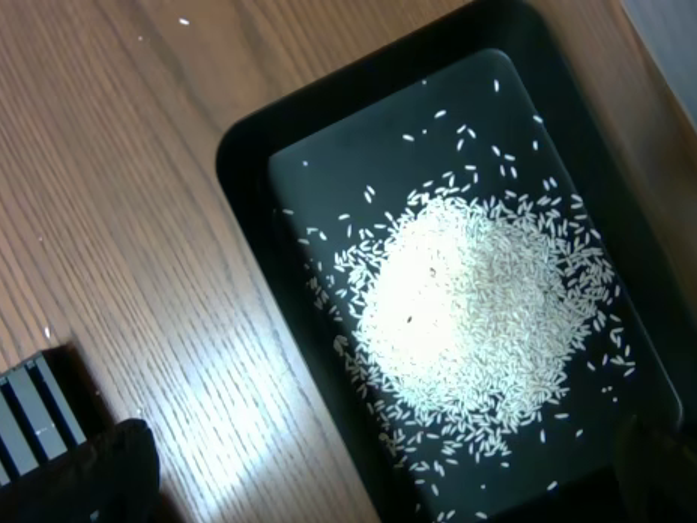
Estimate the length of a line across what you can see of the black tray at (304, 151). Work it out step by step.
Actual size: about 19.7 cm
Opposite edges: (316, 381), (643, 222)
Size in pixels = sqrt((643 - 316)^2 + (381 - 222)^2) = 364 px
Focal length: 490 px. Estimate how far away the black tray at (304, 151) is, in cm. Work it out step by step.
Distance from the camera = focal length * actual size / size in pixels = 490 * 19.7 / 364 = 26.5 cm
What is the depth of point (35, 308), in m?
0.30
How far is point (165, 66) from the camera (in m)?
0.30
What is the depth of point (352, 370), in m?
0.29
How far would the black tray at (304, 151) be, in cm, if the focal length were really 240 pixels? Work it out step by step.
Distance from the camera = focal length * actual size / size in pixels = 240 * 19.7 / 364 = 13.0 cm
